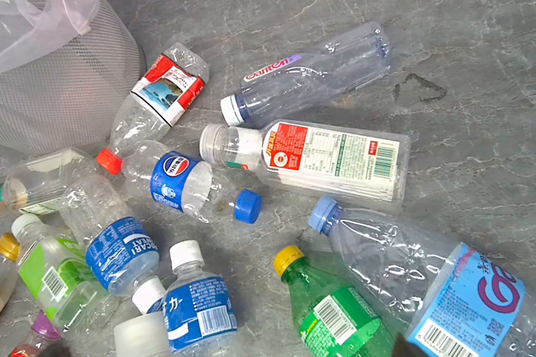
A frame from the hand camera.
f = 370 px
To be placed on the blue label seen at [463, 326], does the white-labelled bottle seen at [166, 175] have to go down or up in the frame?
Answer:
down
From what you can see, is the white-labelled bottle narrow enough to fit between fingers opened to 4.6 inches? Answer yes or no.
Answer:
yes
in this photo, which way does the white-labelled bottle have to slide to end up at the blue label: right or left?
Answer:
right
